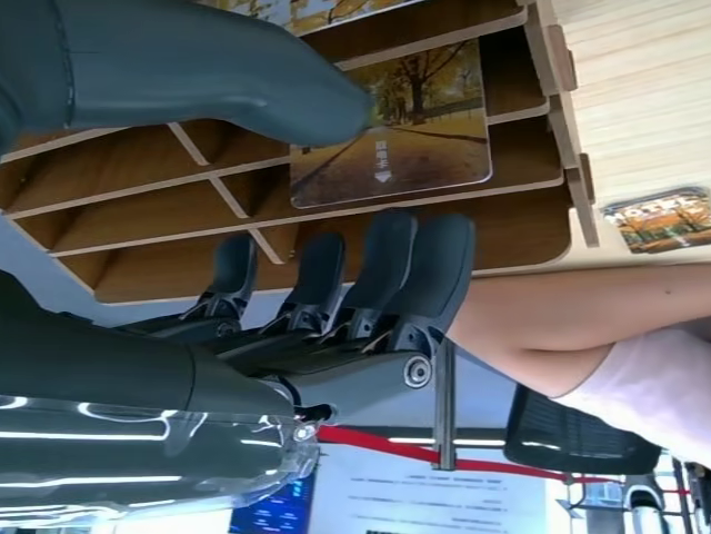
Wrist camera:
So how far away from us is pixel 323,181 in this picture?
Pixel 323,181 sits 0.15 metres from the camera.
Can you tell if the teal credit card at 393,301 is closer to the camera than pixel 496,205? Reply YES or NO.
I'd need a view that shows the teal credit card, and this one doesn't.
Find a card and give the pixel.
392,138
What is the distance between pixel 462,75 and pixel 373,129, measured point to point?
A straight line from pixel 462,75 to pixel 373,129 would be 0.03 metres long.
